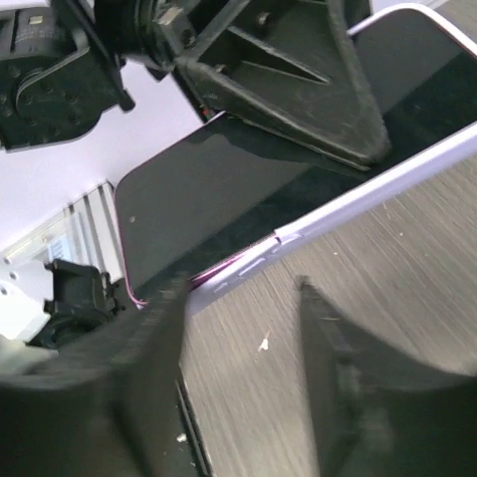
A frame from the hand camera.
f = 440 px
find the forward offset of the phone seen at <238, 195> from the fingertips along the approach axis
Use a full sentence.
The gripper's remaining advance to be level with the phone seen at <238, 195> is 1.3 inches.
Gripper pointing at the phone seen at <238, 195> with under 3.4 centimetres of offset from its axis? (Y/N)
Y.
